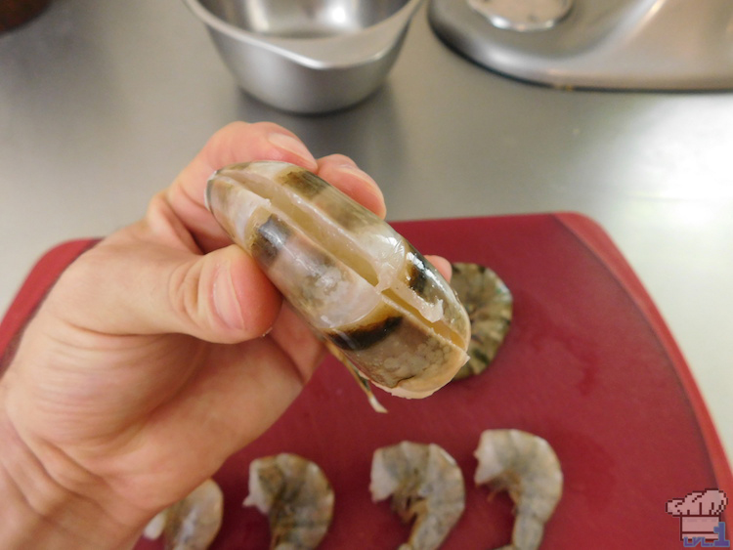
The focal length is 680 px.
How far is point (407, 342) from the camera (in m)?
0.158
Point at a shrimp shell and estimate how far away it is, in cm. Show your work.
Location: (345, 275)
Opposite edges: (226, 167), (454, 372)
Apparent span = √((454 - 226)² + (372 - 167)²) = 307 px
Physical span ≈ 7.2 cm
Distance = focal length · physical span / apparent span = 680 · 7.2 / 307 = 15.9 cm
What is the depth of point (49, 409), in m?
0.218
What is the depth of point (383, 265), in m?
0.155
